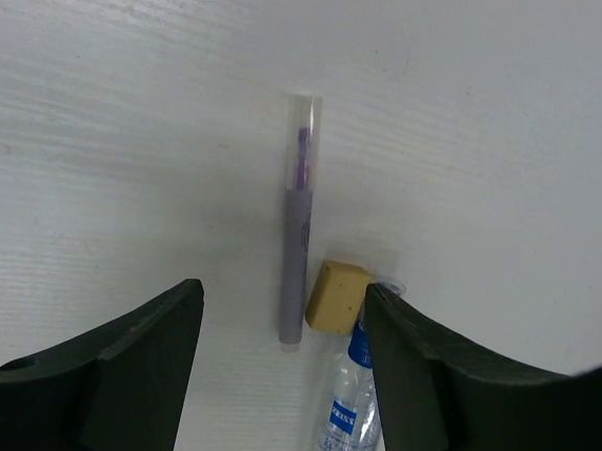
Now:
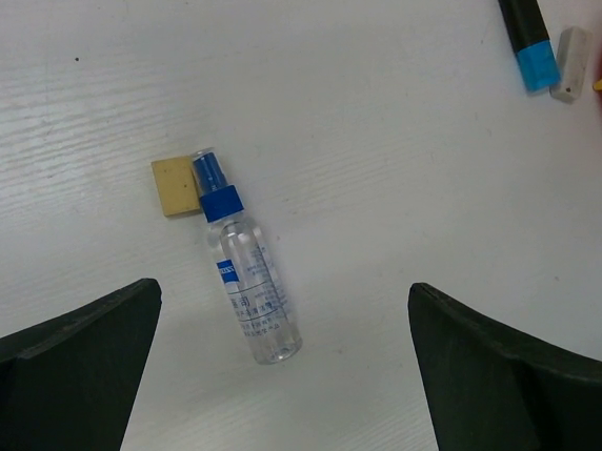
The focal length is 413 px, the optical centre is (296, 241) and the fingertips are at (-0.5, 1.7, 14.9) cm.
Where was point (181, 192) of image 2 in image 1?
[341, 313]
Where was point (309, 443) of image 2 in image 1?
out of view
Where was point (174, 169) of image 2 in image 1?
[349, 288]
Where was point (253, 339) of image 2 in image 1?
out of view
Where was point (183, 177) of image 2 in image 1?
[354, 299]
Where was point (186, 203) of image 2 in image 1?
[340, 326]
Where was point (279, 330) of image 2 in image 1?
out of view
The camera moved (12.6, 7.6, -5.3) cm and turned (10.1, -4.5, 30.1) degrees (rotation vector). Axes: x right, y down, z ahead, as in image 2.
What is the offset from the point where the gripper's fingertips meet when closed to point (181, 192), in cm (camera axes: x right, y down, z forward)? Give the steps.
Match in image 1: (341, 313)
Lens distortion: small
Corrected for the turn = (341, 313) rotated by (-10.1, 4.5, -30.1) degrees = (427, 346)
Shift in x = 427 - 181 = 246 px
Pixels from centre = 427 - 296 = 131 px
Depth = (focal length * move right - pixels from centre * move ahead) / shift = (413 * 12.6 - 131 * (-5.3)) / 246 = (5203.8 - (-694.3)) / 246 = 5898.1 / 246 = 24.0 cm
Right of the camera = (x - centre x) * depth / focal length = (181 - 296) * 24.0 / 413 = -6.7 cm
Down from the camera = (y - centre y) * depth / focal length = (192 - 241) * 24.0 / 413 = -2.8 cm
Offset = (right, down, depth) - fingertips = (-6.7, -2.8, 24.0) - (-0.5, 1.7, 14.9) = (-6.2, -4.5, 9.1) cm
Is that point where the fingertips would close? no
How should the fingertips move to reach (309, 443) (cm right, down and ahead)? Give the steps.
Match in image 1: out of view, so can't triangulate
Depth by eye: about 27.7 cm
Right of the camera = (x - centre x) * depth / focal length = (309 - 296) * 27.7 / 413 = 0.9 cm
Down from the camera = (y - centre y) * depth / focal length = (443 - 241) * 27.7 / 413 = 13.5 cm
Offset = (right, down, depth) - fingertips = (0.9, 13.5, 27.7) - (-0.5, 1.7, 14.9) = (1.4, 11.8, 12.8) cm
Is that point where the fingertips would close? no
